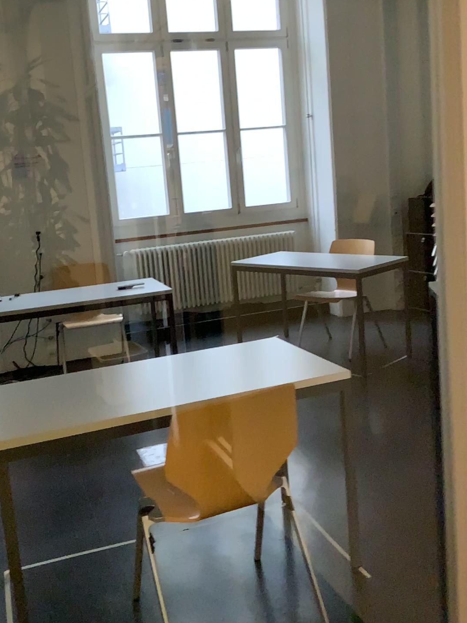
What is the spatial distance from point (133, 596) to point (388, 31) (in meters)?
1.99

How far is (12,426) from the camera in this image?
84.7 inches

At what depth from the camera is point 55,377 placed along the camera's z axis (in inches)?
100

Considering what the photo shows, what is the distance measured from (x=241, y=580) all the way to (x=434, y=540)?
0.99 meters

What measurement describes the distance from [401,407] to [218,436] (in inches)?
20.6

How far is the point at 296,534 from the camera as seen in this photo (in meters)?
2.66

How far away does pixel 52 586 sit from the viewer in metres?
2.54

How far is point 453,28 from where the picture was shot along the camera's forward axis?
52.4 inches

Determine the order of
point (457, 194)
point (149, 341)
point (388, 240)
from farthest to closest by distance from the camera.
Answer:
point (149, 341)
point (388, 240)
point (457, 194)

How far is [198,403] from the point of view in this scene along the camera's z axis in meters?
1.99

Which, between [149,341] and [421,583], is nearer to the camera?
[421,583]

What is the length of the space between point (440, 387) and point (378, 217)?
46cm

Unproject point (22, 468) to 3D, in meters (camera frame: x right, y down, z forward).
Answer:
(-1.06, 0.79, 3.50)

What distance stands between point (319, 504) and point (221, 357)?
65 cm

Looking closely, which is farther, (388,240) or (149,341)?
(149,341)

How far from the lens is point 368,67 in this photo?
166 cm

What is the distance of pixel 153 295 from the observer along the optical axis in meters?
4.43

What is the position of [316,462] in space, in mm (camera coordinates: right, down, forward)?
(270, 492, 2330)

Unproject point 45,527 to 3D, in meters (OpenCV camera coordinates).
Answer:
(-0.79, 0.90, 2.95)

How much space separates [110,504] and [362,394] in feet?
5.04

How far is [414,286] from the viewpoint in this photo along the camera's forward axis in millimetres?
1671

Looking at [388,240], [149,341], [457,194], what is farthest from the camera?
[149,341]
